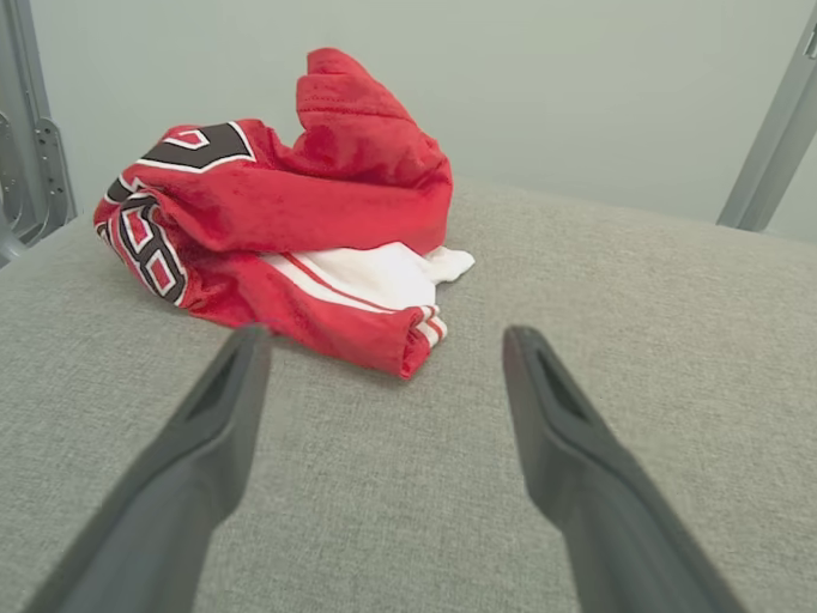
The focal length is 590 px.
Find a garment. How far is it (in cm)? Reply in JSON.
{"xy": [277, 234], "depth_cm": 27.3}
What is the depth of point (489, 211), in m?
0.40
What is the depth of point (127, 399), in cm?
23.4
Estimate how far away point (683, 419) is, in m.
0.25
